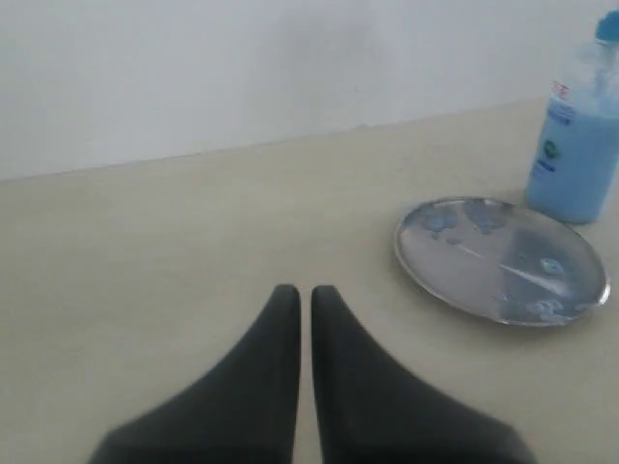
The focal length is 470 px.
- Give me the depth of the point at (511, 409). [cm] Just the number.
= 33.5
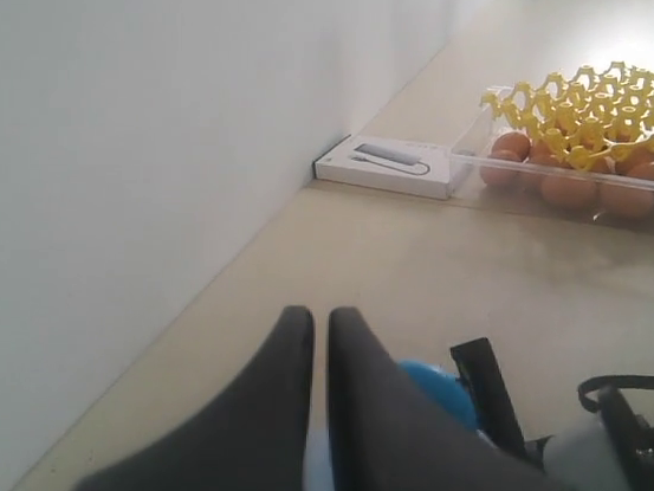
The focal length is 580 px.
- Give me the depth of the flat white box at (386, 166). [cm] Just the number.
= 69.9
